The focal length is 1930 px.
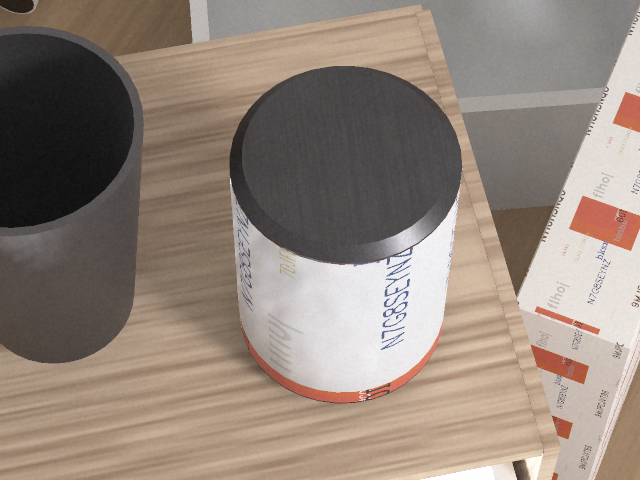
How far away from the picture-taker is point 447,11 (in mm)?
1355

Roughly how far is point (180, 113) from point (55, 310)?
12.8cm

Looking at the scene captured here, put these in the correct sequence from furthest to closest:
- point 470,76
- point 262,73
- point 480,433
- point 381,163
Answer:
point 470,76
point 262,73
point 480,433
point 381,163

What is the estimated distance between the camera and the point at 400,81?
624 millimetres

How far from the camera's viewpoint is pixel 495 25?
134.9 centimetres

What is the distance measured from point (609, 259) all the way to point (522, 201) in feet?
1.23

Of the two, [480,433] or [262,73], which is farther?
[262,73]

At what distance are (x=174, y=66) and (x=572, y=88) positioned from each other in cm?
61.0

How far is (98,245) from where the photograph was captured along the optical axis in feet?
2.04

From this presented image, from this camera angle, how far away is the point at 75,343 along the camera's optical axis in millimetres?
681

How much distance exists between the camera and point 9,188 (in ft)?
2.26

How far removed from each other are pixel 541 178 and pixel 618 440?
0.18 meters

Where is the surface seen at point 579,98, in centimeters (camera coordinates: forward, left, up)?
(117.8, -15.8, 8.6)

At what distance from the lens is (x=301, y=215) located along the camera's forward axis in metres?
0.60

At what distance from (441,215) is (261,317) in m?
0.08

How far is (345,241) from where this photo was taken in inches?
23.39

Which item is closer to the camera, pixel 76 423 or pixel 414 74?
pixel 76 423

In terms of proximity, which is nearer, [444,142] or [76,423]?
[444,142]

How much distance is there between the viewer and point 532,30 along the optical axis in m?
1.35

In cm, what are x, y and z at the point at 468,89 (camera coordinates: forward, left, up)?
(132.2, -10.2, 10.3)

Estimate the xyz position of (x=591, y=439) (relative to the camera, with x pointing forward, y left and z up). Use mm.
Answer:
(968, -136, -100)

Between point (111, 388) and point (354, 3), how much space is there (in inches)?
27.96

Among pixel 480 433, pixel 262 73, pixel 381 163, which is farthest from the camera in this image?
pixel 262 73
